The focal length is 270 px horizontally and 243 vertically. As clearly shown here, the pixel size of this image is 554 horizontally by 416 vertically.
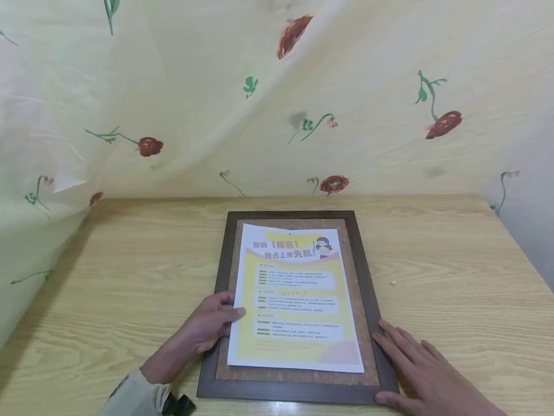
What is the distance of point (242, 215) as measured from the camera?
649 millimetres

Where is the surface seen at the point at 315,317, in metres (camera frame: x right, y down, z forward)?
(0.068, 0.214, 0.485)

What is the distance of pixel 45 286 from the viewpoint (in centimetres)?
54.9

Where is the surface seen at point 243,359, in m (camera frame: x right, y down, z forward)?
(-0.052, 0.259, 0.419)

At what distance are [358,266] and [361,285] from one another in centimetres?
4.3

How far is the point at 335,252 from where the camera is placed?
0.578m

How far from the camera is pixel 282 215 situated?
656 millimetres

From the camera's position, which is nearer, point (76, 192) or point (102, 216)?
point (76, 192)

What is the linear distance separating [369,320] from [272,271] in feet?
0.638

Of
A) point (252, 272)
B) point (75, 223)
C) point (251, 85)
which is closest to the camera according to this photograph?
point (251, 85)

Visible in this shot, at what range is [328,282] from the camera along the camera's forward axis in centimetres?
53.0

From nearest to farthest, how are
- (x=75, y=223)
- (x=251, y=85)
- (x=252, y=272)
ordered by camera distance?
(x=251, y=85) < (x=252, y=272) < (x=75, y=223)

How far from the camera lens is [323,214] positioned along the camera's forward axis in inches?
25.74

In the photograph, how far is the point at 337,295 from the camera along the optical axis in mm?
513

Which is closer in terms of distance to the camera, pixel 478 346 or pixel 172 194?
pixel 478 346

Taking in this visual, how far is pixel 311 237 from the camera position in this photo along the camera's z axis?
607 millimetres

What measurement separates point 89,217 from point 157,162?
25.3 cm

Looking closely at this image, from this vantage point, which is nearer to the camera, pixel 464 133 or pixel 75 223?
pixel 464 133

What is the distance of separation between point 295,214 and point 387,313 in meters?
0.290

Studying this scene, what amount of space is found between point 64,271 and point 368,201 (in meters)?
0.723

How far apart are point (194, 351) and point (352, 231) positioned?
0.400 meters

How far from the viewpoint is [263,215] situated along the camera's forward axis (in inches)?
25.84

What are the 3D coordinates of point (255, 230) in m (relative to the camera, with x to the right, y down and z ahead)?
(-0.047, 0.055, 0.603)
